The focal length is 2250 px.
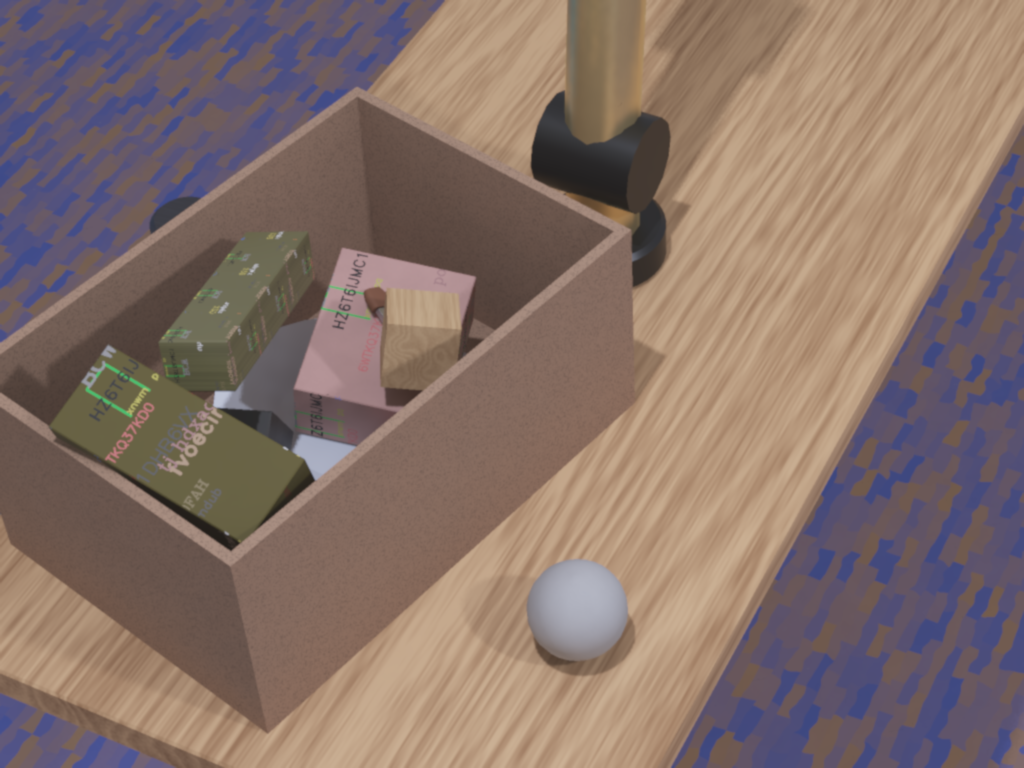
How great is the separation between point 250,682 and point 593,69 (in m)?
0.509

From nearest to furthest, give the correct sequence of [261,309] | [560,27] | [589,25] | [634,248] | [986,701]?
[261,309] < [589,25] < [634,248] < [560,27] < [986,701]

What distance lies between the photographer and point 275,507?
1382 mm

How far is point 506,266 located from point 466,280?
0.044 meters

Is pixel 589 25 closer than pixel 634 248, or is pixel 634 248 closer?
pixel 589 25

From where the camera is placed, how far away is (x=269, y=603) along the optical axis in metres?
1.393

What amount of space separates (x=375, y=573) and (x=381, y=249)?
361 mm

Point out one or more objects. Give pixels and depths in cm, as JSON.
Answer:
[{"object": "ball", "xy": [577, 609], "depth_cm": 144.5}, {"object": "box", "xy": [180, 449], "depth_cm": 139.4}]

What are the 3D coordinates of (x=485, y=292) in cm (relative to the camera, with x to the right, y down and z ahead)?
(-2.0, -6.9, 168.8)

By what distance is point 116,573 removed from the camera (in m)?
1.479

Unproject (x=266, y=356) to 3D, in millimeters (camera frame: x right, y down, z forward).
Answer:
(-180, -20, 1648)

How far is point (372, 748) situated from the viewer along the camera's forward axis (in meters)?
1.450

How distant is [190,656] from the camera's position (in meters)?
1.476

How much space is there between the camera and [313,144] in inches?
64.44

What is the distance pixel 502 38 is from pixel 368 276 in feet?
1.423

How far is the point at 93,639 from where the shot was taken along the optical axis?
1.525m

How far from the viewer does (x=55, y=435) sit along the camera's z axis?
1.420m

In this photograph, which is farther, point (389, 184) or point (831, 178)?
point (831, 178)
